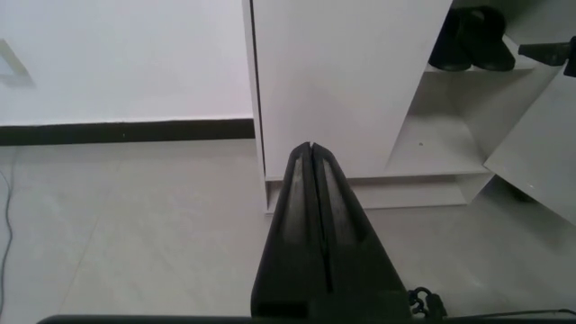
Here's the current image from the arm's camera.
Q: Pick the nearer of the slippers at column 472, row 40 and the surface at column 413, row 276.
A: The slippers at column 472, row 40
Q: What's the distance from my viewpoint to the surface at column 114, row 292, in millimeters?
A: 549 millimeters
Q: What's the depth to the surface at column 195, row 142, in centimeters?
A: 76.6 centimeters
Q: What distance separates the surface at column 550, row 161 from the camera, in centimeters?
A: 47.0 centimeters
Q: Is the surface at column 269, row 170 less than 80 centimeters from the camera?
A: Yep
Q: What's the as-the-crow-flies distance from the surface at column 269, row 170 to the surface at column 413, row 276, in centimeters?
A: 35.9 centimeters
